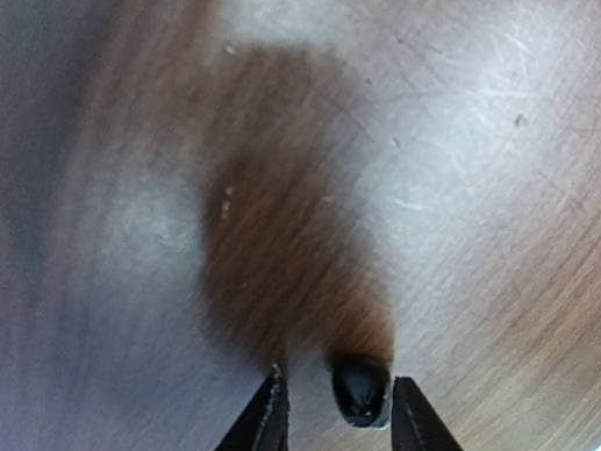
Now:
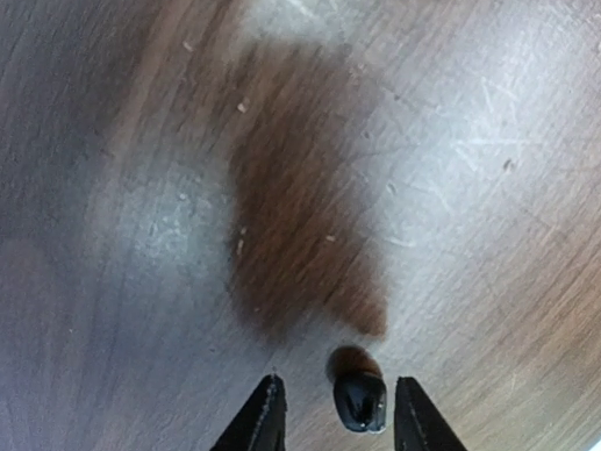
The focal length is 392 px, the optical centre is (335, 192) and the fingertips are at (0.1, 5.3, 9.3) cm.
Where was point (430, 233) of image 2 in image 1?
[438, 194]
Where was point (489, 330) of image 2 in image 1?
[503, 309]
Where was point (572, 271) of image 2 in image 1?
[587, 243]
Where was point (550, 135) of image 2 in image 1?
[561, 90]
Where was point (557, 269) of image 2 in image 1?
[572, 240]
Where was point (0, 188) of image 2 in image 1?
out of view
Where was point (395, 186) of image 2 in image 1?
[400, 139]
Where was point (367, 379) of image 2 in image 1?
[369, 366]
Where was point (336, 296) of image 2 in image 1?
[334, 269]
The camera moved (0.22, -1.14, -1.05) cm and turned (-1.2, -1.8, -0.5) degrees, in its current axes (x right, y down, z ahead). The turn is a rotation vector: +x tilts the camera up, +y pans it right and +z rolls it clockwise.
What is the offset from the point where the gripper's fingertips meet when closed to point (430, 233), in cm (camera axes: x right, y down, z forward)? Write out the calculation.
Match in image 1: (438, 194)
Lens distortion: small
Corrected for the turn = (438, 194) rotated by (1.2, 1.8, 0.5) degrees = (451, 187)
Shift in y = 187 - 233 = -46 px
Pixels from centre = 187 - 192 = -5 px
Depth = (focal length * move down - pixels from centre * move ahead) / shift = (392 * (-1.14) - (-5) * (-1.05)) / (-46) = (-446.88 - 5.25) / (-46) = -452.13 / (-46) = 9.8 cm
Right of the camera = (x - centre x) * depth / focal length = (430 - 335) * 9.8 / 392 = 2.4 cm
Down from the camera = (y - centre y) * depth / focal length = (233 - 192) * 9.8 / 392 = 1.0 cm
Offset = (right, down, depth) - fingertips = (2.4, 1.0, 9.8) - (0.1, 5.3, 9.3) = (2.3, -4.3, 0.5) cm
Would closing now pinch that exact spot? no
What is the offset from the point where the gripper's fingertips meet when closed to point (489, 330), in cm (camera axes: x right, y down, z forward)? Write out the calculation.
Match in image 1: (503, 309)
Lens distortion: large, but it has little effect on this depth
Corrected for the turn = (503, 309) rotated by (1.2, 1.8, 0.5) degrees = (516, 303)
Shift in x = 516 - 489 = 27 px
Pixels from centre = 516 - 335 = 181 px
Depth = (focal length * move right - pixels from centre * move ahead) / shift = (392 * 0.22 - 181 * (-1.05)) / 27 = (86.24 - (-190.05)) / 27 = 276.29 / 27 = 10.2 cm
Right of the camera ~ 4.4 cm
Down from the camera ~ 4.0 cm
Offset = (right, down, depth) - fingertips = (4.4, 4.0, 10.2) - (0.1, 5.3, 9.3) = (4.3, -1.3, 0.9) cm
Would closing now pinch that exact spot? maybe
